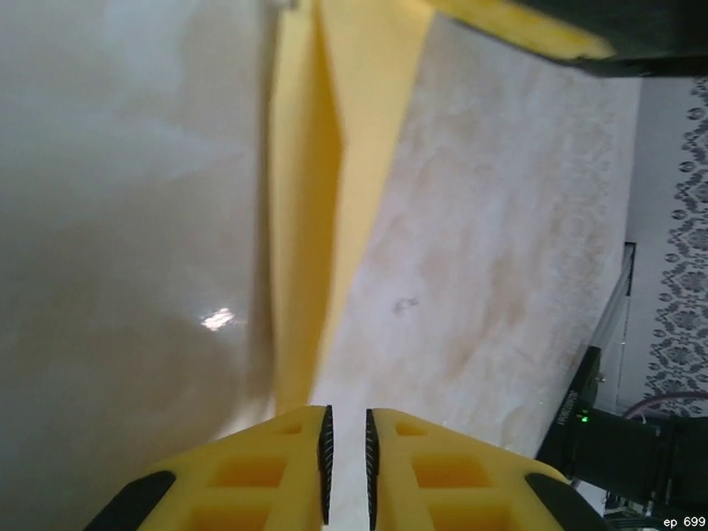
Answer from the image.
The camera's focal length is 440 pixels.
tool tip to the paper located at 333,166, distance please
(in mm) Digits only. 62
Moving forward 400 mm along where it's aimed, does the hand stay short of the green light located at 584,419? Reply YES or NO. NO
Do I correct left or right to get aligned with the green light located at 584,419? right
